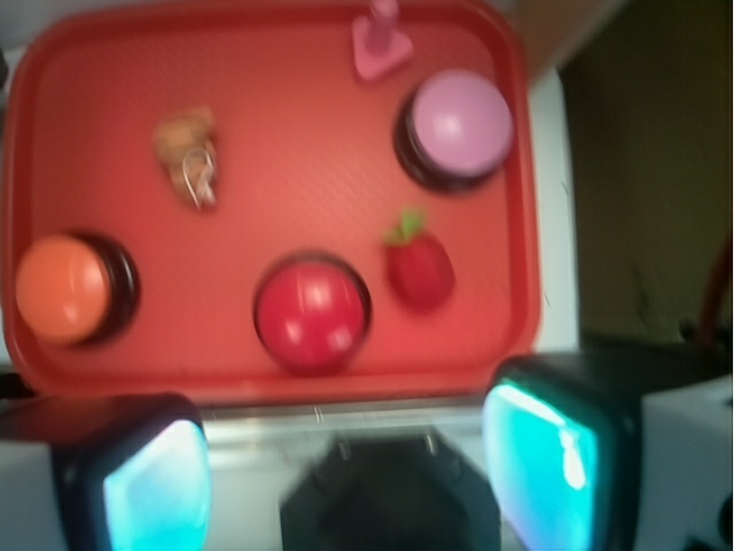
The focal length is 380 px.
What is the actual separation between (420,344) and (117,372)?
22.7 centimetres

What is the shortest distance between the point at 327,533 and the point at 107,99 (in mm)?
349

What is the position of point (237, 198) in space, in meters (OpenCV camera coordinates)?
(-0.082, -0.062, 0.280)

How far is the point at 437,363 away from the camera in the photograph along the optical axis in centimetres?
28.5

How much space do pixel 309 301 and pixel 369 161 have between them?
0.119m

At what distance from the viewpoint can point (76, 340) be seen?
25.2 cm

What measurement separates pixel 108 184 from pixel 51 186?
0.048m

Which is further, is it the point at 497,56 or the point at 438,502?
the point at 497,56

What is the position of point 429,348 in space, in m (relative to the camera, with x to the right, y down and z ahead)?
(0.061, 0.051, 0.285)

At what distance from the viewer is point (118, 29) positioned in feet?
0.902

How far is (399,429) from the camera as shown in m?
0.265

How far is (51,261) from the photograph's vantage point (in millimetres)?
244

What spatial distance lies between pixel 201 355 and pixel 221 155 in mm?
149

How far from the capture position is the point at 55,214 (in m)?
0.274

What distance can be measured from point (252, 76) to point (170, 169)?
99mm

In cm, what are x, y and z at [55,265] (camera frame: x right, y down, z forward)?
(-19.9, -1.0, 24.4)

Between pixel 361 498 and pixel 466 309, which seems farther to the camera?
pixel 466 309

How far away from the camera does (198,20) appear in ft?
0.906

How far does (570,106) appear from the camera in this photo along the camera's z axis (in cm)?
29.6

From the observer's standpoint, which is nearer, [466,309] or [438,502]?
[438,502]

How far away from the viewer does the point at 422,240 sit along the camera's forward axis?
25.3cm
